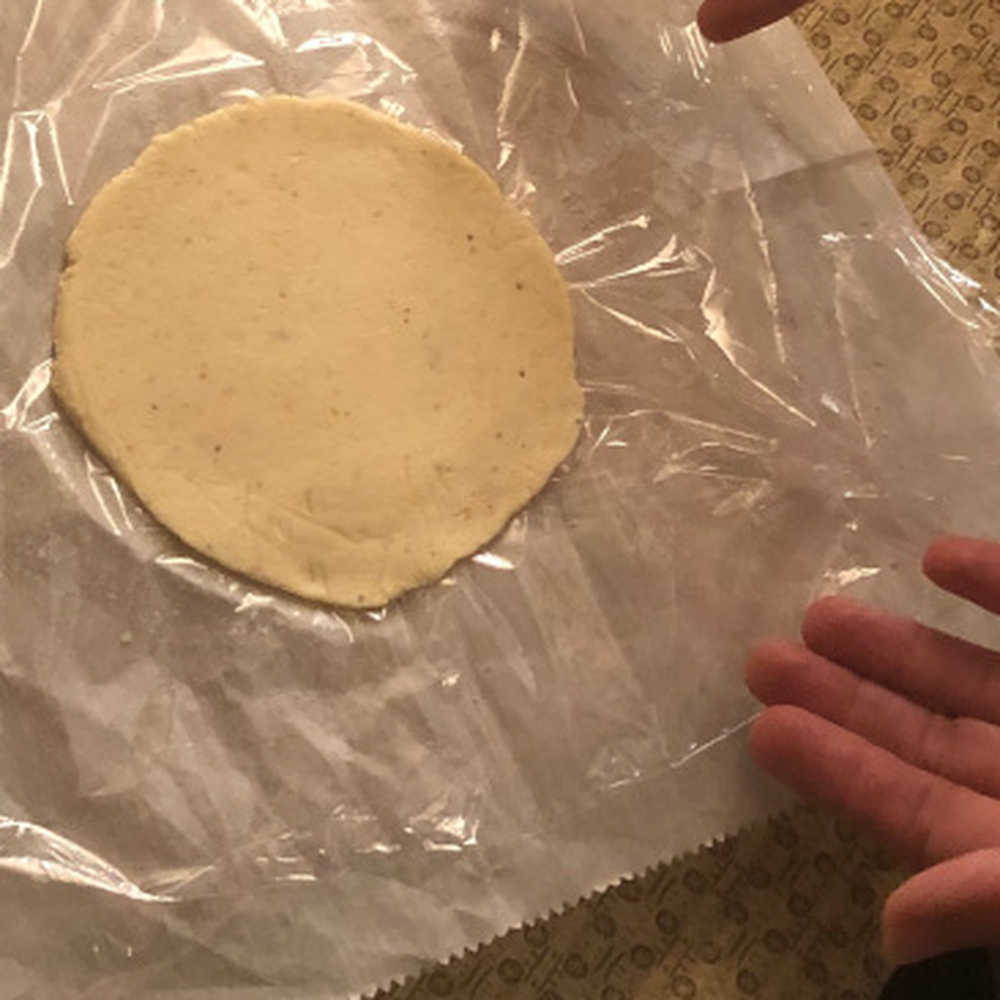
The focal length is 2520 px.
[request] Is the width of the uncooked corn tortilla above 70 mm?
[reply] Yep
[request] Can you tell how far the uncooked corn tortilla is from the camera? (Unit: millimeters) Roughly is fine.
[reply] Roughly 652 mm
